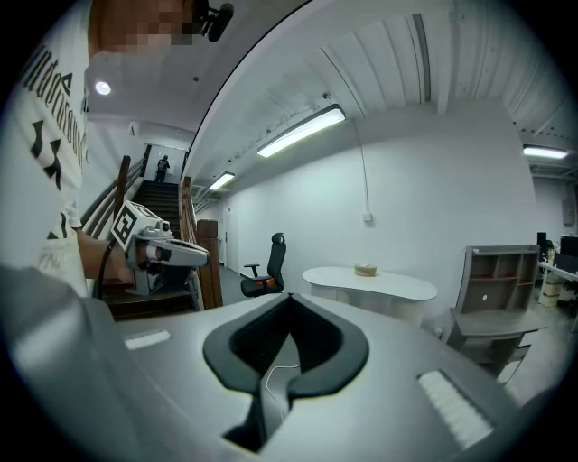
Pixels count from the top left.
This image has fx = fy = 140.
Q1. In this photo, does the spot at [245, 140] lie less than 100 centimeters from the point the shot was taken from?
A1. no

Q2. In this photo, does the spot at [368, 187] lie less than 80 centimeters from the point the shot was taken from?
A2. no

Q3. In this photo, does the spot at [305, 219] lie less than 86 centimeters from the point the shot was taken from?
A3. no

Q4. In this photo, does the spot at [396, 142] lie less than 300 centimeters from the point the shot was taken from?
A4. yes

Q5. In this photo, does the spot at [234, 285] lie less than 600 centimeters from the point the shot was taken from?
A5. yes

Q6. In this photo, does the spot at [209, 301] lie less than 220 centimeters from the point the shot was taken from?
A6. yes

